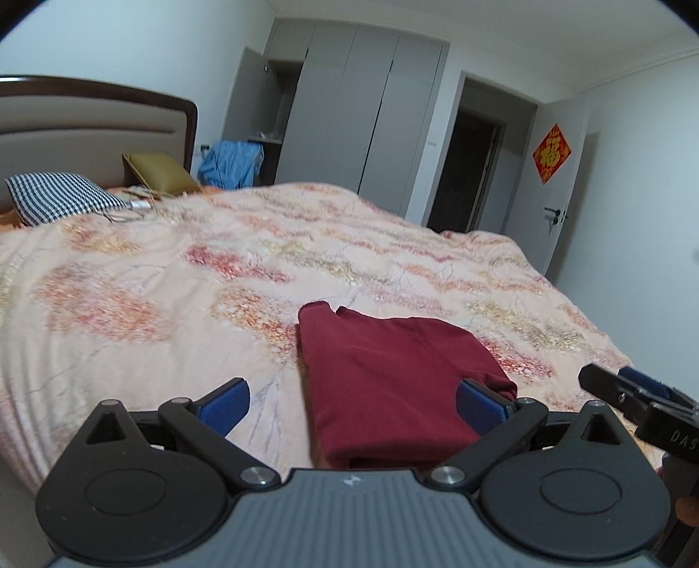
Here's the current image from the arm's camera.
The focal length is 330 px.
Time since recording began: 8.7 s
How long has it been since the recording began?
8.7 s
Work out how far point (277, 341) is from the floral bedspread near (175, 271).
That's roughly 28.2 cm.
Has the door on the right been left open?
Yes, it's open
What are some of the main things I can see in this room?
bed, pillows, maroon garment, wardrobe, door
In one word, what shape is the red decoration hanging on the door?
Diamond
